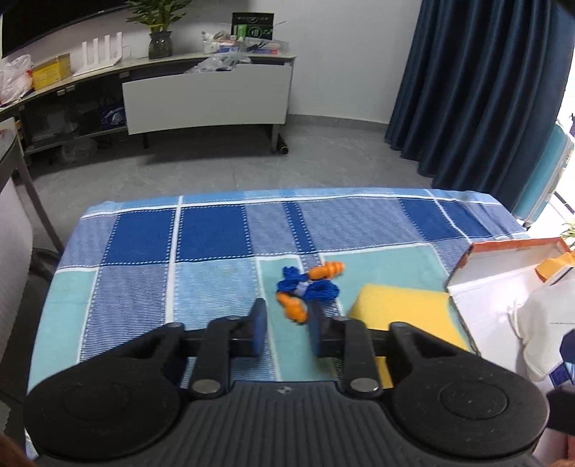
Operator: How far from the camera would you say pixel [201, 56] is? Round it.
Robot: Roughly 0.80 m from the viewpoint.
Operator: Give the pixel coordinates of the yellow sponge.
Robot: [403, 313]
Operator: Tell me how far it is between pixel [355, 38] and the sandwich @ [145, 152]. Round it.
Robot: I don't see any sandwich in this image.
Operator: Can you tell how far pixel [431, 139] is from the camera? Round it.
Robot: The camera is 1.12 m from pixel [431, 139].
